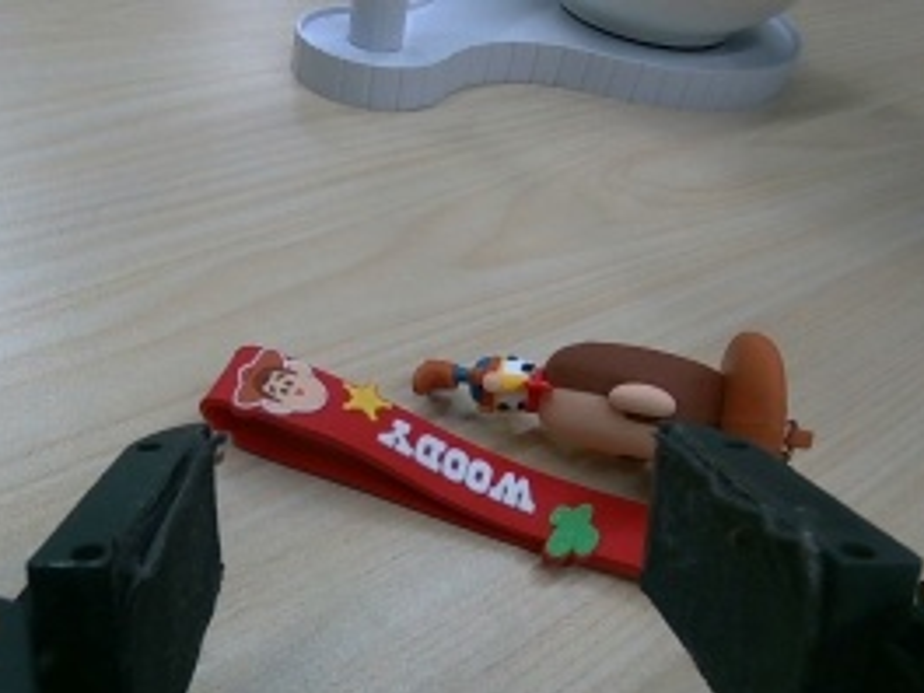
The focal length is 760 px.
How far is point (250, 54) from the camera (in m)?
0.28
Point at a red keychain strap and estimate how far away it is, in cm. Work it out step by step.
Pixel: (316, 421)
Opposite edges: (413, 508), (441, 433)
Apparent size = sqrt((441 - 413)**2 + (508 - 433)**2) = 80 px
Real size ~ 1.6 cm
Distance = focal length * real size / apparent size = 760 * 1.6 / 80 = 15.2 cm
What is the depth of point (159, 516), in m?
0.08
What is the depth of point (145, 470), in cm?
8.5
